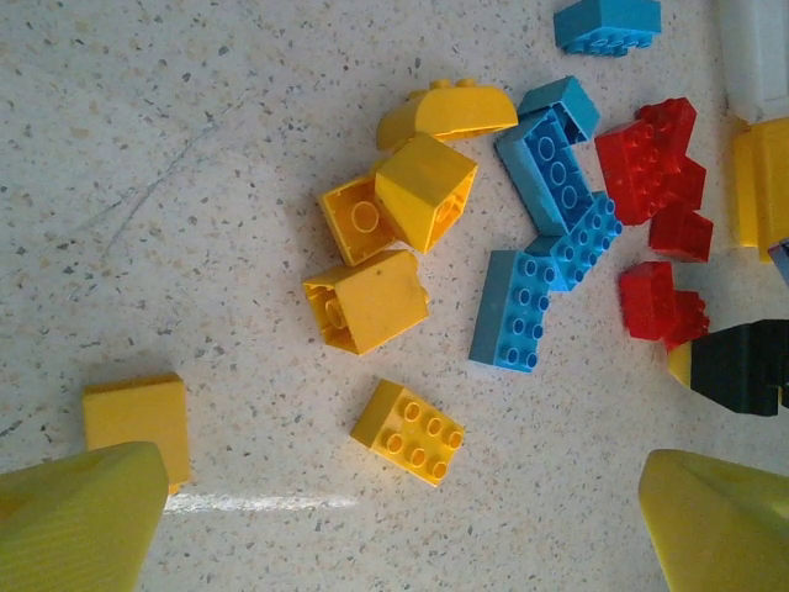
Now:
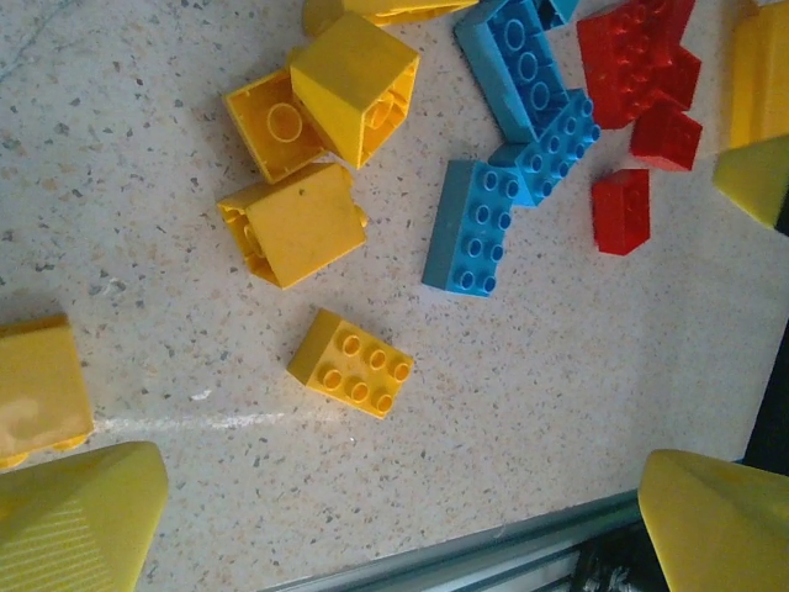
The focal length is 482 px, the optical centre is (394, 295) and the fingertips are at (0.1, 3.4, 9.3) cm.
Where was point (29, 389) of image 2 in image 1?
[145, 435]
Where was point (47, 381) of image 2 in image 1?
[159, 430]
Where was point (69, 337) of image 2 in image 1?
[180, 391]
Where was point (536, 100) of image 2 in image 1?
[566, 200]
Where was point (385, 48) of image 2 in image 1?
[450, 159]
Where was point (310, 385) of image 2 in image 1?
[373, 448]
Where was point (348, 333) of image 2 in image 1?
[408, 400]
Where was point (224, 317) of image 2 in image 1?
[301, 383]
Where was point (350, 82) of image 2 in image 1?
[425, 184]
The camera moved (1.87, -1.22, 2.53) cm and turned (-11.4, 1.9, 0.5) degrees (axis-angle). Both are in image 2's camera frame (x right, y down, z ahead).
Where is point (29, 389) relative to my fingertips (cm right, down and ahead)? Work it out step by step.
Same point in image 1: (145, 435)
Lens distortion: small
Without the rotation = (145, 435) rotated by (11.4, -1.9, -0.5) degrees = (135, 339)
Parallax in x = 135 - 29 = 106 px
Pixels from centre = 135 - 394 = -259 px
Depth = (focal length * move right - pixels from centre * move ahead) / parallax = (482 * 1.87 - (-259) * 2.53) / 106 = (901.34 - (-655.27)) / 106 = 1556.61 / 106 = 14.7 cm
Right of the camera ≈ -11.3 cm
Down from the camera ≈ 2.9 cm
From the fingertips = (right, down, depth) - fingertips = (-11.3, 2.9, 14.7) - (0.1, 3.4, 9.3) = (-11.4, -0.5, 5.4) cm
Between the fingers? no
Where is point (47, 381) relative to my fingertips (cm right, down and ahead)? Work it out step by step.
Same point in image 1: (159, 430)
Lens distortion: small
Without the rotation = (159, 430) rotated by (11.4, -1.9, -0.5) degrees = (148, 334)
Parallax in x = 148 - 47 = 101 px
Pixels from centre = 148 - 394 = -246 px
Depth = (focal length * move right - pixels from centre * move ahead) / parallax = (482 * 1.87 - (-246) * 2.53) / 101 = (901.34 - (-622.38)) / 101 = 1523.72 / 101 = 15.1 cm
Right of the camera ≈ -11.1 cm
Down from the camera ≈ 2.7 cm
From the fingertips = (right, down, depth) - fingertips = (-11.1, 2.7, 15.1) - (0.1, 3.4, 9.3) = (-11.2, -0.7, 5.8) cm
Between the fingers? no
